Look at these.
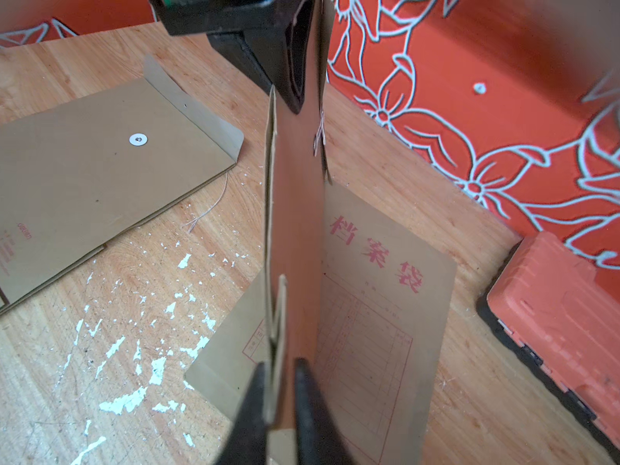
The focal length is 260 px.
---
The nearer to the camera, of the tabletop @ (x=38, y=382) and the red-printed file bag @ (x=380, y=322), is the tabletop.
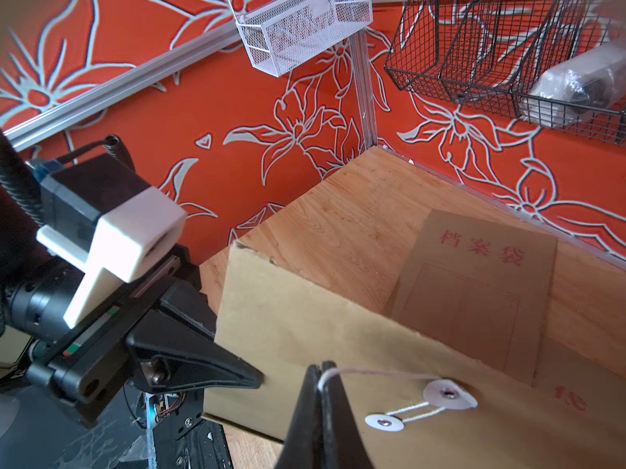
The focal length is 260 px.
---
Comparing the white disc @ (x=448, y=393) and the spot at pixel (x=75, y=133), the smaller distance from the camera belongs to the white disc @ (x=448, y=393).
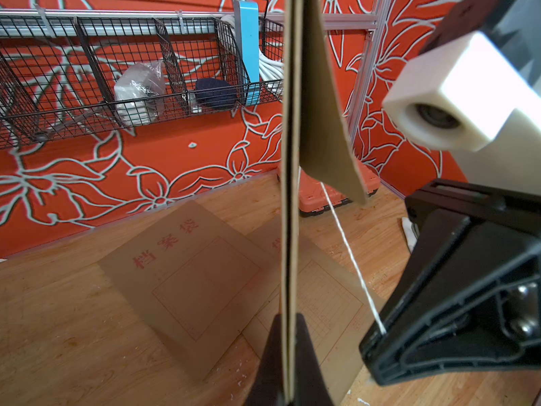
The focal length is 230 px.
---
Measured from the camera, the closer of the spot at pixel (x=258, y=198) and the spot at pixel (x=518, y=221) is the spot at pixel (x=518, y=221).
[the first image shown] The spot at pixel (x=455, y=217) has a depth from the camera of 0.497 m.
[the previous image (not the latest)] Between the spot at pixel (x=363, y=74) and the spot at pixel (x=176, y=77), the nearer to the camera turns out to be the spot at pixel (x=176, y=77).
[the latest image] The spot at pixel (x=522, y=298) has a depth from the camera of 0.087 m.
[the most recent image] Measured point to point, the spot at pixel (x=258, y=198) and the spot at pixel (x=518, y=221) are 0.597 m apart.
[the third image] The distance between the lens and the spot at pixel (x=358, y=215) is 0.621 m.
